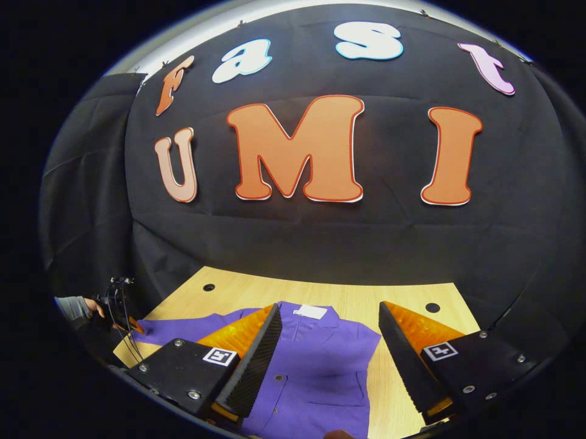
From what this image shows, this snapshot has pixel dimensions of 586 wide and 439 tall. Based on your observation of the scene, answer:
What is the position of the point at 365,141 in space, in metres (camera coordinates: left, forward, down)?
(-0.161, 0.400, -0.210)

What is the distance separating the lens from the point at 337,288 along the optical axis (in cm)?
67.8

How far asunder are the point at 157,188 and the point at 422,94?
3.225 ft

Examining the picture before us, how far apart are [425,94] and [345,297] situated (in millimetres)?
746

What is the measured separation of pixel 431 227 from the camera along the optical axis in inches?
18.03

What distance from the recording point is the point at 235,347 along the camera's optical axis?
8.5cm

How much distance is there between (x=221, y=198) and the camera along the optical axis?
1.984ft

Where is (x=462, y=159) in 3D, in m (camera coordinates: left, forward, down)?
(-0.414, 0.330, -0.181)

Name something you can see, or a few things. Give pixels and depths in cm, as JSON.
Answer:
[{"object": "wooden table", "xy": [358, 295], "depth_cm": 61.7}, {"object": "purple button shirt", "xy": [321, 366], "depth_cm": 33.2}]

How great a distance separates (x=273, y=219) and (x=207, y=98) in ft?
1.65

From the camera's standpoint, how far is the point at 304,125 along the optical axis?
1.378 ft

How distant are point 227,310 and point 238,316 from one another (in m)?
0.07

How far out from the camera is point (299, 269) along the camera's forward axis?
0.69 m

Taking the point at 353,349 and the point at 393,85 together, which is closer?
the point at 393,85

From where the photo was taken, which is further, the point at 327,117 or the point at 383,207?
the point at 383,207

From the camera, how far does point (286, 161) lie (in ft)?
1.57

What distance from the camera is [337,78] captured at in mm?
342

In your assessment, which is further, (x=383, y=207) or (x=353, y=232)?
(x=353, y=232)
